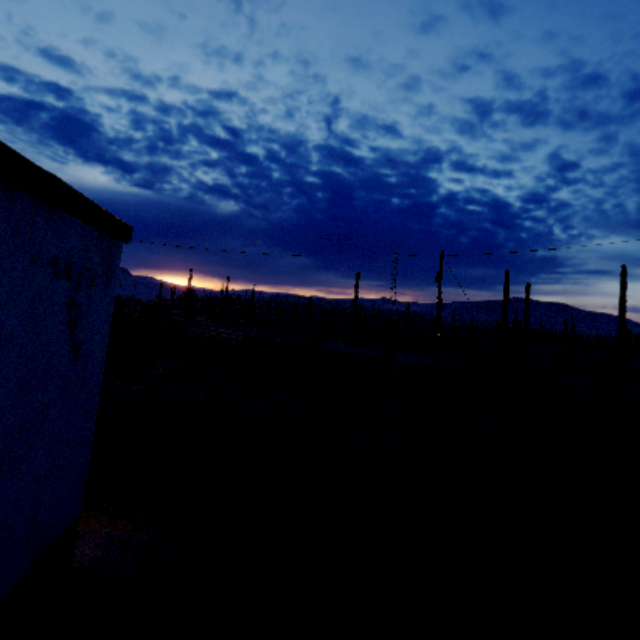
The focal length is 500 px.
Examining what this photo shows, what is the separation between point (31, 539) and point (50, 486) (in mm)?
566

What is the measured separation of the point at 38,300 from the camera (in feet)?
17.7

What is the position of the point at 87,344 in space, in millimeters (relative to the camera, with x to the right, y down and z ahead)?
(-3209, 235, 7136)

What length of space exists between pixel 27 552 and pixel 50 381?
1.91 m

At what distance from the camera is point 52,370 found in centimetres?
608

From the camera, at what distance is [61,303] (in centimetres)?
601

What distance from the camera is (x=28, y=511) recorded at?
241 inches

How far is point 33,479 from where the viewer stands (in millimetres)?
6091

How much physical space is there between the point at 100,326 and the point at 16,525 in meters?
2.66

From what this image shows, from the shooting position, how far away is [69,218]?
19.1ft

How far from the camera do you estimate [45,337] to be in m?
5.76

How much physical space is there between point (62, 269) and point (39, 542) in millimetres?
3279

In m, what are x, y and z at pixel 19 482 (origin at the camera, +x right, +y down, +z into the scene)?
(-3.17, 1.60, 5.74)

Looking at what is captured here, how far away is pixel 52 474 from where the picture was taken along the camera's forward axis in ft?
21.8

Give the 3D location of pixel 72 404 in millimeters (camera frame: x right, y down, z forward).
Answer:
(-3256, 997, 6926)

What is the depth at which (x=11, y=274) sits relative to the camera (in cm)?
478
